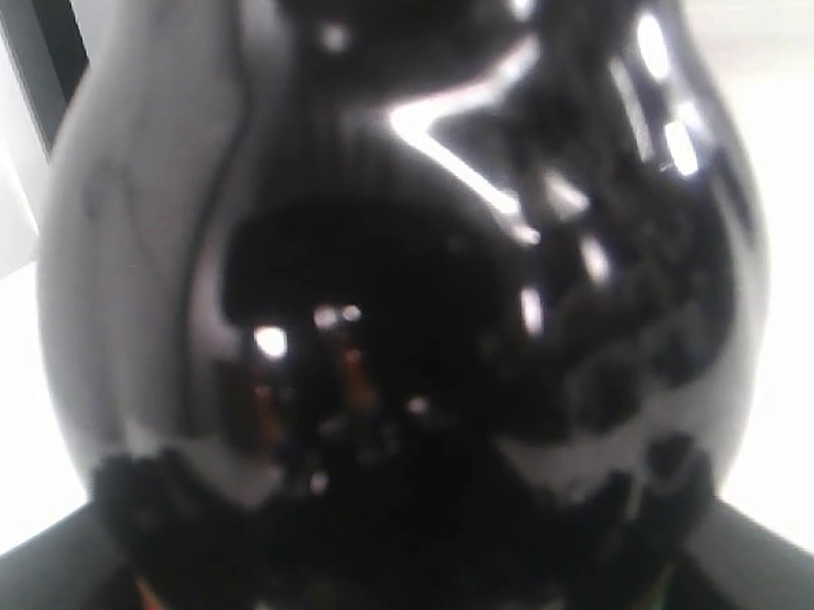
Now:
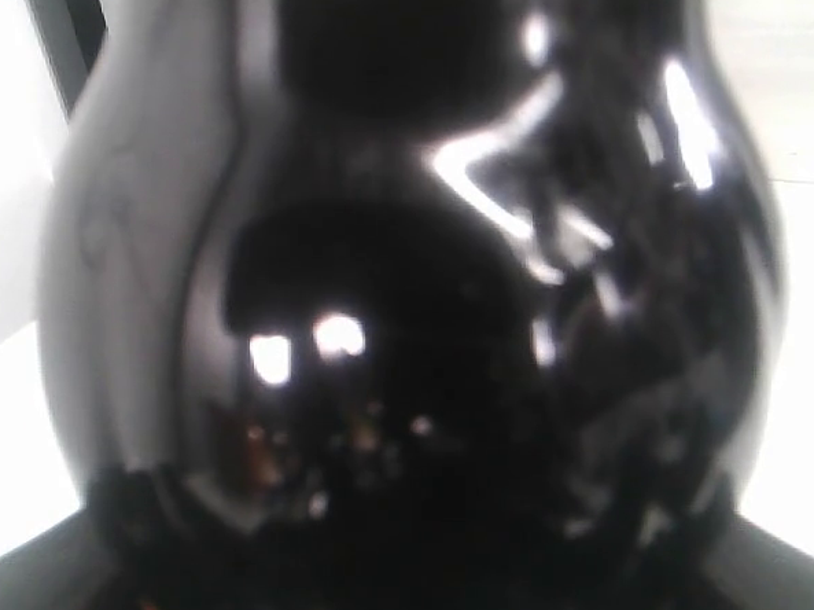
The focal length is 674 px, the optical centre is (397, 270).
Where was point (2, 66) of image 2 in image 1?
out of view
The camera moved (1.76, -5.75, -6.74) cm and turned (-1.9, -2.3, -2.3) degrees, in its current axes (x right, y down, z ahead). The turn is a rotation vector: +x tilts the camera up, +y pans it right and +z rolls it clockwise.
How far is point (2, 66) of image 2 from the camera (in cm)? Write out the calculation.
Same point in image 1: out of view, so can't triangulate
Depth ≈ 85.0 cm
